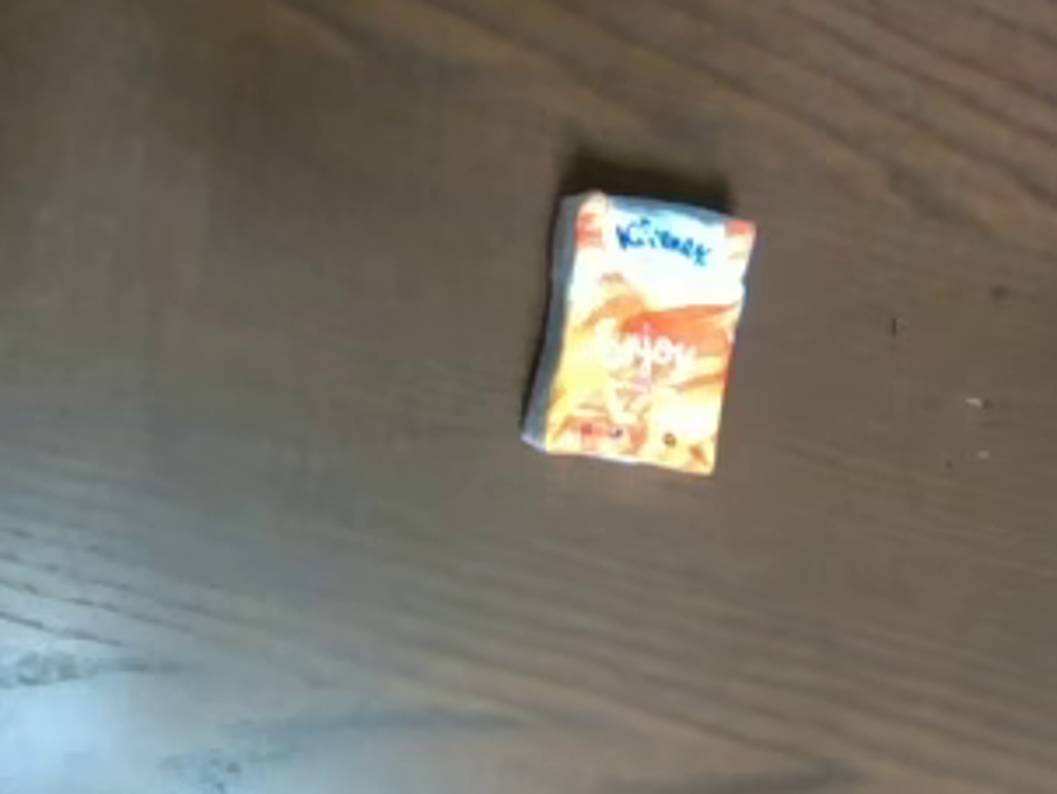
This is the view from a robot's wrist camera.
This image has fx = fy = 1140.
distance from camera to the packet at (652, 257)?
Close to 12.2 inches.
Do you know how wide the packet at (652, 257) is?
I'd say 2.0 inches.
